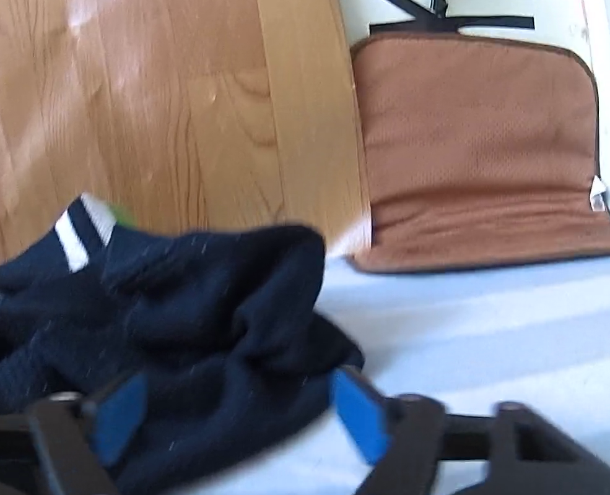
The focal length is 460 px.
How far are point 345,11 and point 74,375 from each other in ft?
1.430

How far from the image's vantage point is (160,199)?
0.494 m

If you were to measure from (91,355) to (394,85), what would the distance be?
0.409 meters

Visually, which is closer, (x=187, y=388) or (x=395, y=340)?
(x=187, y=388)

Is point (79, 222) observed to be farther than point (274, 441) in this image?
Yes

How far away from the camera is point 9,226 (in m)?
0.475

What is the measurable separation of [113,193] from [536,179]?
506 millimetres

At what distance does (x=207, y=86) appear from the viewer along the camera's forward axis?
462 mm

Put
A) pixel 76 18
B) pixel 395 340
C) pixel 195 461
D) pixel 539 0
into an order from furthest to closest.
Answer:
pixel 539 0
pixel 76 18
pixel 395 340
pixel 195 461

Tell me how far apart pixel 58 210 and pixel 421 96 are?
0.432 m

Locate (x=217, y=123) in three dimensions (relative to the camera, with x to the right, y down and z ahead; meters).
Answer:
(-0.091, -0.134, 0.475)

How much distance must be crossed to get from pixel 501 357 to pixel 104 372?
9.31 inches

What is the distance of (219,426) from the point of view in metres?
0.196

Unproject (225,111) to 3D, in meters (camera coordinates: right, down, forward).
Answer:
(-0.082, -0.145, 0.471)

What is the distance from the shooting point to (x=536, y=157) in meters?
0.514

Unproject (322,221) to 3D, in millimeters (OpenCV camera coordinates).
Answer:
(20, -29, 513)

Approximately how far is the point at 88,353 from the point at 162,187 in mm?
314

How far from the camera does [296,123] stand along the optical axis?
478mm

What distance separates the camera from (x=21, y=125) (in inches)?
17.53

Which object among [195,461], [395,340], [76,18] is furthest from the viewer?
[76,18]

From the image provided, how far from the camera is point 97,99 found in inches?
17.87

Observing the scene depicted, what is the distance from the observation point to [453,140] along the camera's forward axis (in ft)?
1.621

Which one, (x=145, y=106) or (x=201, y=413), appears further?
(x=145, y=106)
